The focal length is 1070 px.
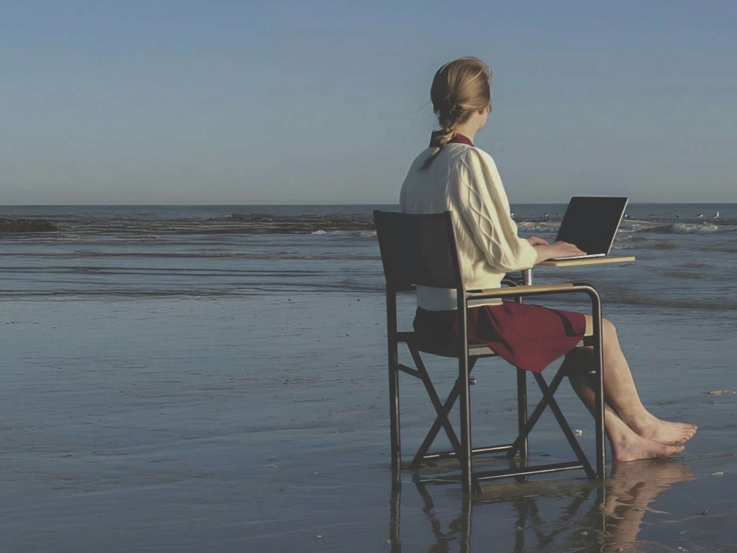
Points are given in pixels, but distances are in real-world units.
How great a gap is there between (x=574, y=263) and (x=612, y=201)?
0.49 metres

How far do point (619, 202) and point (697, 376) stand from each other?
3.19 m

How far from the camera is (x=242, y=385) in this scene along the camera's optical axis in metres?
6.58

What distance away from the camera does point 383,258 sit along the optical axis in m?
4.42

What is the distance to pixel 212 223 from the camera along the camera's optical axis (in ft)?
203

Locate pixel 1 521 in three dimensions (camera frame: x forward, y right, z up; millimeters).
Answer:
(3647, -1289, -863)

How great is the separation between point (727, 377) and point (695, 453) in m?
2.30

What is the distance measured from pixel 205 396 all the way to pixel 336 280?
10620 mm

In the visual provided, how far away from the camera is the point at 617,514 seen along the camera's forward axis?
12.8 feet

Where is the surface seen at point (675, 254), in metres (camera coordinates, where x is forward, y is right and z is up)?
(24.87, 6.83, 0.48)

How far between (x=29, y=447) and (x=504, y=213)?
96.9 inches

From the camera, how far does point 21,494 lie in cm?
401

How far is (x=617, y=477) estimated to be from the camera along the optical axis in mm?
4477

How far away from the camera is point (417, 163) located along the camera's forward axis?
417 cm

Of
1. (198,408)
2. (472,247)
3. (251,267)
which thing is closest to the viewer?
(472,247)

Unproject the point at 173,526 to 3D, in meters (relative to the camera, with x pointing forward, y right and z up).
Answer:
(3.64, -0.67, -0.86)

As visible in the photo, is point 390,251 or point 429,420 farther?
point 429,420

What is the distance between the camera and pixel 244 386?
654 cm

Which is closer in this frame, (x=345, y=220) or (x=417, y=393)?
(x=417, y=393)

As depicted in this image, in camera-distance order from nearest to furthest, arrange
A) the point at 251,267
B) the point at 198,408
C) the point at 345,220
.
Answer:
1. the point at 198,408
2. the point at 251,267
3. the point at 345,220

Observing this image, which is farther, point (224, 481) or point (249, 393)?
point (249, 393)

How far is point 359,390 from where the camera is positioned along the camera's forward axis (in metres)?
6.48

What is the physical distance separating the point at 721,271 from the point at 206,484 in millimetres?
15737
